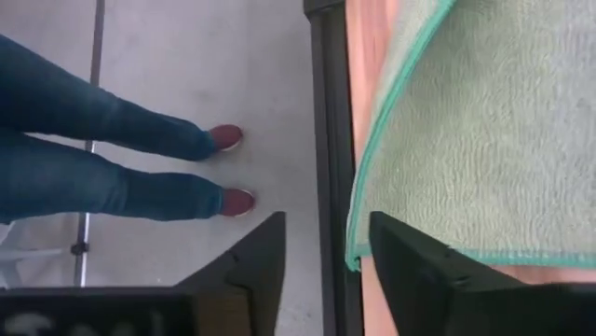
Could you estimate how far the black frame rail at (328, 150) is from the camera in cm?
16.5cm.

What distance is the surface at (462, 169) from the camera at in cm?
13.8cm.

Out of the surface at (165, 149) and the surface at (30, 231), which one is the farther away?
The surface at (30, 231).

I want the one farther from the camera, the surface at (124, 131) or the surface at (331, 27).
The surface at (124, 131).

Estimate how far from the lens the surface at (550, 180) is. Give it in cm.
12.6cm.

